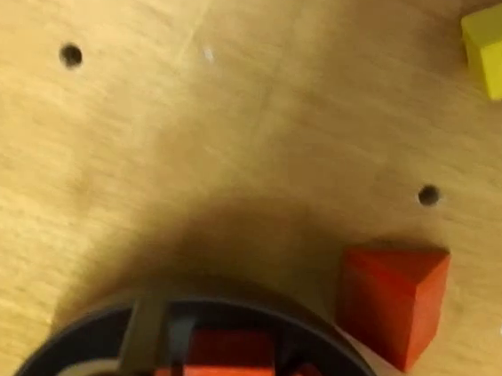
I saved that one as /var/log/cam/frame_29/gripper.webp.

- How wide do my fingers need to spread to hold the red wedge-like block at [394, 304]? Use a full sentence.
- Edge to edge, the red wedge-like block at [394, 304] spans 44 mm.
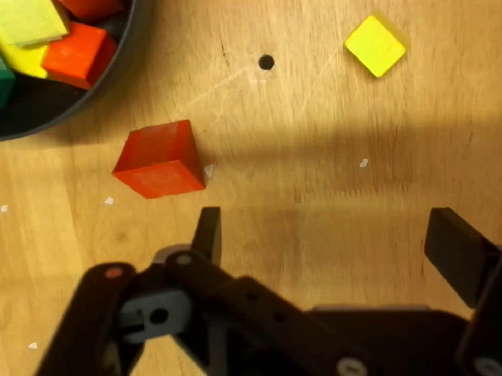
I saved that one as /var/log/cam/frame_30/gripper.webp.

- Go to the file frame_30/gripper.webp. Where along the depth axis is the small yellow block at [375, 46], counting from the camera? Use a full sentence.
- The distance between the lens and the small yellow block at [375, 46] is 207 mm.
